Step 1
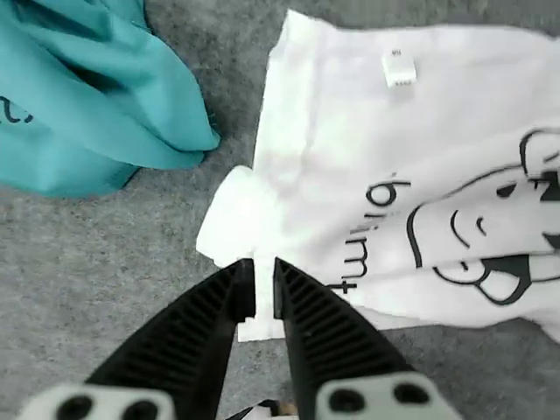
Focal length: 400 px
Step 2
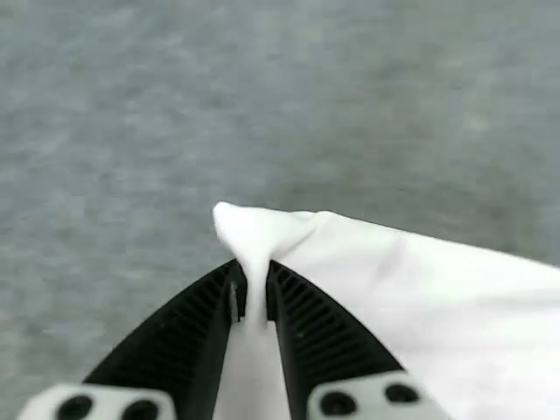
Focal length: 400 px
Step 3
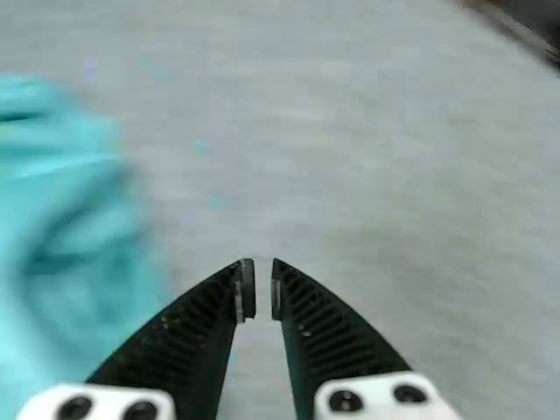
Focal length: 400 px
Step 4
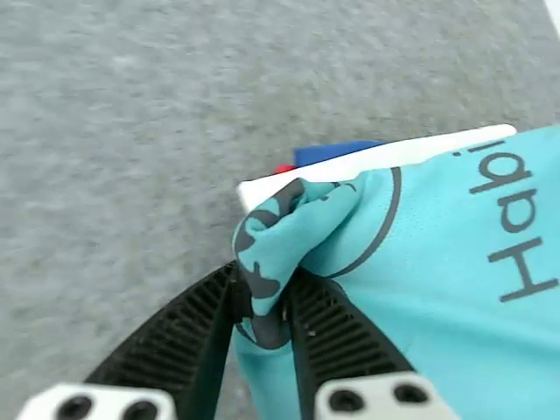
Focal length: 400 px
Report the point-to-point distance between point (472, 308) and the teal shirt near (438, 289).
0.012 meters.

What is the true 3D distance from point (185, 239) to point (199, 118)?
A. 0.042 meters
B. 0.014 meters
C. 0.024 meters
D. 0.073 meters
D

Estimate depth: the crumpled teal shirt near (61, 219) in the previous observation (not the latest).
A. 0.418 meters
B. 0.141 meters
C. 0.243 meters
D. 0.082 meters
C

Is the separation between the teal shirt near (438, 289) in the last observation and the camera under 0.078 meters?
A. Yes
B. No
B

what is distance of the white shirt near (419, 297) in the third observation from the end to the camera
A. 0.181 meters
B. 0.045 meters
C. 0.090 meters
A

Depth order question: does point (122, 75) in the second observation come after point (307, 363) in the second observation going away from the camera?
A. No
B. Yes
B

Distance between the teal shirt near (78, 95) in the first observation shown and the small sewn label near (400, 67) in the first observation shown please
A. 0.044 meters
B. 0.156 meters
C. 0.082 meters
B

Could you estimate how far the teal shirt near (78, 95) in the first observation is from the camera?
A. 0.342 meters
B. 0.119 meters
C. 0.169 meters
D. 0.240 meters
C

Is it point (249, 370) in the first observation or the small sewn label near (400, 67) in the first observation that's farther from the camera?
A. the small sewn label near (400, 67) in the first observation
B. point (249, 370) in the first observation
B

